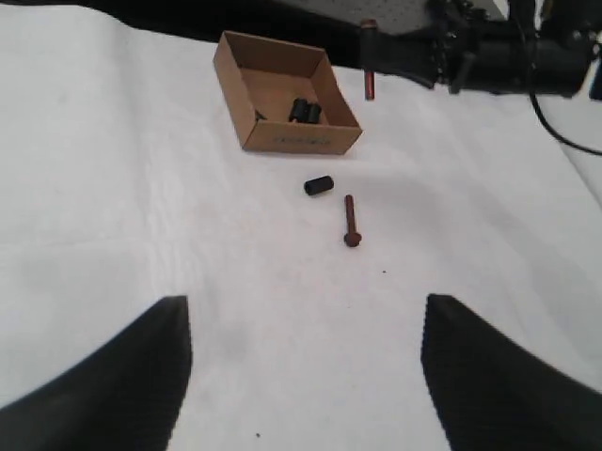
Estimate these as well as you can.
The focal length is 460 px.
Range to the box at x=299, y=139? Approx. 22.3 in.
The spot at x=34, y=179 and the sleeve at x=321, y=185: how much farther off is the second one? Approx. 5.5 in.
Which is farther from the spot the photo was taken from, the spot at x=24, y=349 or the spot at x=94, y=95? The spot at x=94, y=95.
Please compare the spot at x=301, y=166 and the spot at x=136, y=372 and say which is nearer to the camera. The spot at x=136, y=372.
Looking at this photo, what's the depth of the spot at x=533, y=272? Approx. 26.4 in.
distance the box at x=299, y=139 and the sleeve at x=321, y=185 Approx. 2.5 in.
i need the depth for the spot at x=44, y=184 Approx. 16.7 in.
